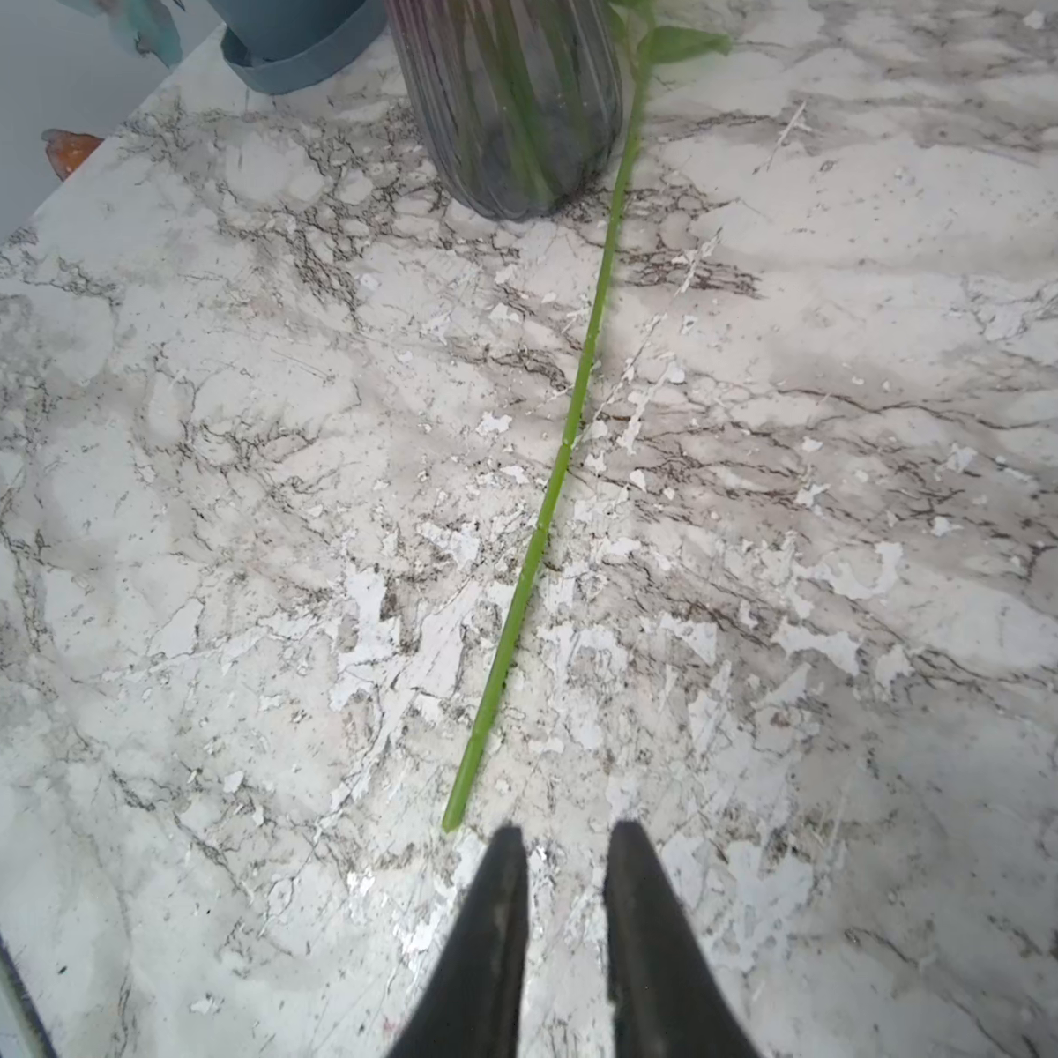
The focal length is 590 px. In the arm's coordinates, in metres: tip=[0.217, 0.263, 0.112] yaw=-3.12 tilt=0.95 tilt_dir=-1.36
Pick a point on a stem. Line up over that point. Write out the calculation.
Stem: at (643, 63)
Going straight down, the gripper lands at: (636, 856)
Error right in the image: about 0.026 m
Error up in the image: about 0.362 m
Image right, in the arm's axes = (cos(yaw), sin(yaw)) = (cos(-3.12), sin(-3.12)) = (-1.000, -0.022)
Image up, in the arm's axes = (-sin(yaw), cos(yaw)) = (0.022, -1.000)
Move = error right * image right + error up * image up = 0.026 * (-1.000, -0.022) + 0.362 * (0.022, -1.000) = (-0.018, -0.363) m
New position = tip + move = (0.217, 0.263) + (-0.018, -0.363) = (0.199, -0.100) m
Length of the move = sqrt((-0.018)^2 + (-0.363)^2) = 0.363 m
Lined up already (within 0.02 m)? 0.363 >= 0.02, so no
